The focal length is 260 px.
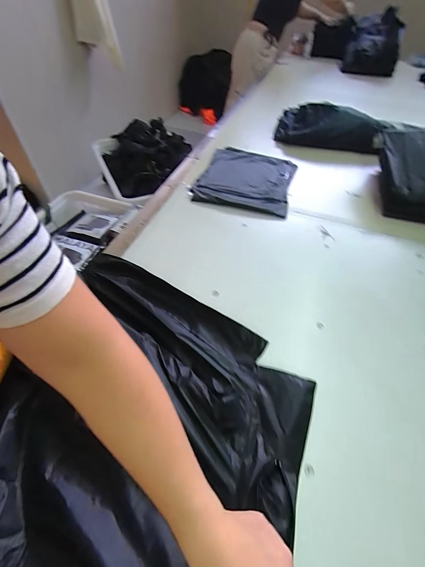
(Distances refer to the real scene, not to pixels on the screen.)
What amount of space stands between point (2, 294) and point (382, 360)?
599 mm

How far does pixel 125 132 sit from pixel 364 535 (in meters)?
2.177

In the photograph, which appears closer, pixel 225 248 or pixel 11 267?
pixel 11 267

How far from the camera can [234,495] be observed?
320mm

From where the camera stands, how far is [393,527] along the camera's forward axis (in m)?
0.415

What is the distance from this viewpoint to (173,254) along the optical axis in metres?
0.681

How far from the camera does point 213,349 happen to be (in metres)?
0.455

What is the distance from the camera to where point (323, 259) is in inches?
25.34

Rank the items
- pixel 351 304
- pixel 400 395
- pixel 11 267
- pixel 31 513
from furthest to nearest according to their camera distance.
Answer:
pixel 351 304
pixel 400 395
pixel 31 513
pixel 11 267

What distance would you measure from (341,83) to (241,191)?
1.493 m

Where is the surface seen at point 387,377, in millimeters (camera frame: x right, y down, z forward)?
(336, 179, 495)

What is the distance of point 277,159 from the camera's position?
2.945ft

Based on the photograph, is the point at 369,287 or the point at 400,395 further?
the point at 369,287

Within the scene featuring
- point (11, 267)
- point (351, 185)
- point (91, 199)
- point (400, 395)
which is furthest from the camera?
point (91, 199)

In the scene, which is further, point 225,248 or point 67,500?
point 225,248

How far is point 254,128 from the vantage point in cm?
111.7

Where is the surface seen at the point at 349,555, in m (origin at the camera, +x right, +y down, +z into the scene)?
(0.218, 0.433, 0.411)

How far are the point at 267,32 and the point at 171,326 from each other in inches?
77.67

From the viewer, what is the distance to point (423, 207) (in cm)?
72.1

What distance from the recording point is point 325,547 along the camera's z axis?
1.366ft

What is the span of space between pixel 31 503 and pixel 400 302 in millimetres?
717

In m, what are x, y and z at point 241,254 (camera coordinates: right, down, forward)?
(0.074, -0.074, 0.665)

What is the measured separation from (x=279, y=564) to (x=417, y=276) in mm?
621
